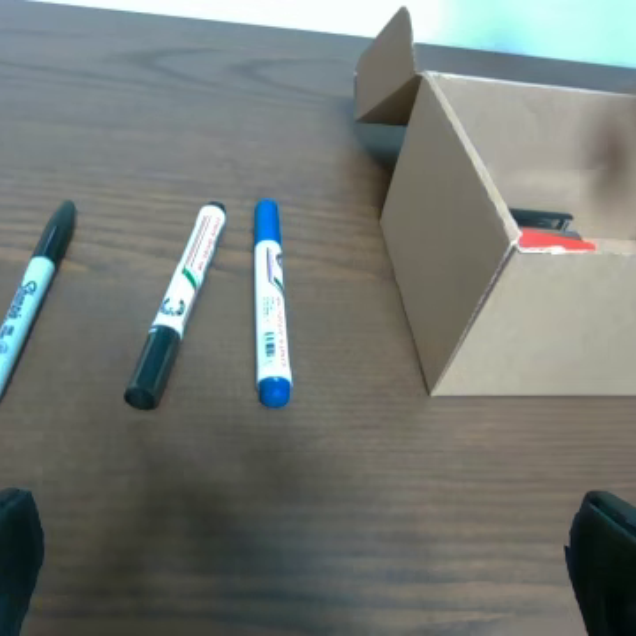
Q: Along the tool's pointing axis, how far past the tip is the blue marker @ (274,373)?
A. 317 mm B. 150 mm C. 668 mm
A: B. 150 mm
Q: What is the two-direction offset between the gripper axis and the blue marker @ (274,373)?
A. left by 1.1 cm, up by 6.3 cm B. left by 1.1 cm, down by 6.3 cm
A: B. left by 1.1 cm, down by 6.3 cm
